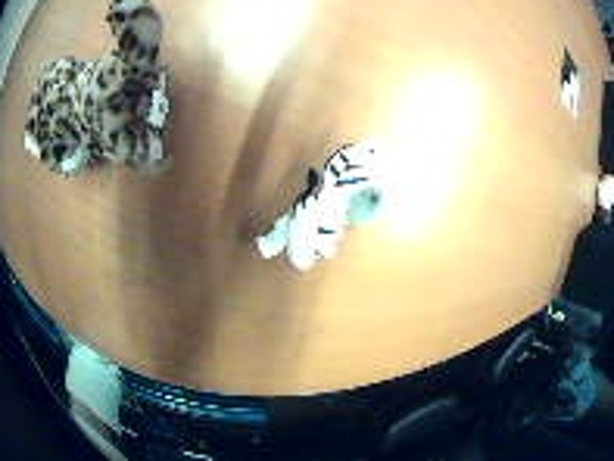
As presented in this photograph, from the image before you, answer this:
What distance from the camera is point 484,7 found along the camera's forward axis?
0.15 meters

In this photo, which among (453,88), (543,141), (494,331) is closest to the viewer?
(453,88)

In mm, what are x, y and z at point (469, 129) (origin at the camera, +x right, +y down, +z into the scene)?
(202, -121, 224)

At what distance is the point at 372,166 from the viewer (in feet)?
0.59

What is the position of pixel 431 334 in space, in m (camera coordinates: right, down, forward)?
(0.185, 0.187, 0.350)

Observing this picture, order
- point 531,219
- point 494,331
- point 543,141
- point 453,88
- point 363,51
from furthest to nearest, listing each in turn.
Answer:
point 494,331 → point 531,219 → point 543,141 → point 453,88 → point 363,51

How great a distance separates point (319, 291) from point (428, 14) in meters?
0.34

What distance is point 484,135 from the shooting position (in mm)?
232

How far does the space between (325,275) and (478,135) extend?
0.27m

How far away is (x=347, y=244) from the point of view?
0.821ft

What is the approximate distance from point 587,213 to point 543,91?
68.1 cm

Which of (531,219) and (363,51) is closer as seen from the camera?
(363,51)

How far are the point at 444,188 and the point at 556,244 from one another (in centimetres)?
54.7

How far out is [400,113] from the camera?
202mm

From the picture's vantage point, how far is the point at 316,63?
0.562 feet

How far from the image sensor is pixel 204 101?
0.17 m

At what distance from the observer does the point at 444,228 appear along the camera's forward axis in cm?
27.3

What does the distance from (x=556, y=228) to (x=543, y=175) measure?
8.80 inches

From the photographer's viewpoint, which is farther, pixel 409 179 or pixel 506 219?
pixel 506 219

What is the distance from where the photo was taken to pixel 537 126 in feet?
0.82

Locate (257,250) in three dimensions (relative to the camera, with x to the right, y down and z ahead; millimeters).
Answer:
(-47, 20, 232)

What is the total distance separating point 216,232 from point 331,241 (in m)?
0.10

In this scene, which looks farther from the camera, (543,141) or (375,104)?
(543,141)
